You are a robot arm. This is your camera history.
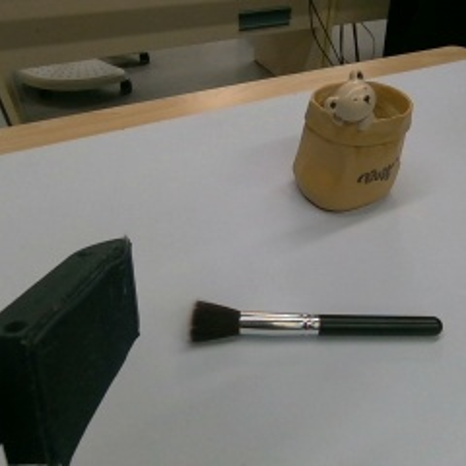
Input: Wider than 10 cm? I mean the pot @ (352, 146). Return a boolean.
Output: false
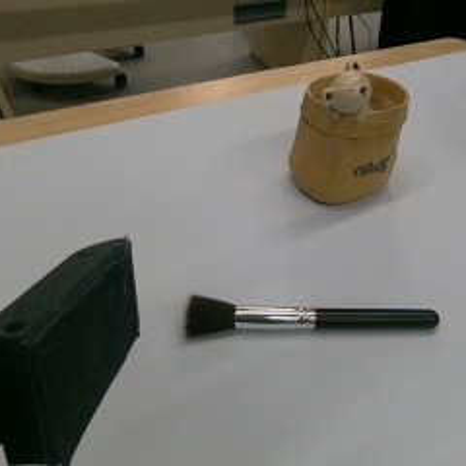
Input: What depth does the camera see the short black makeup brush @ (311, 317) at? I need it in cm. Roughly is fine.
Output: 24 cm
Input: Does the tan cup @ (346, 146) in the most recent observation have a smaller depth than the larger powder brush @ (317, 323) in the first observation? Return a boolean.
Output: false
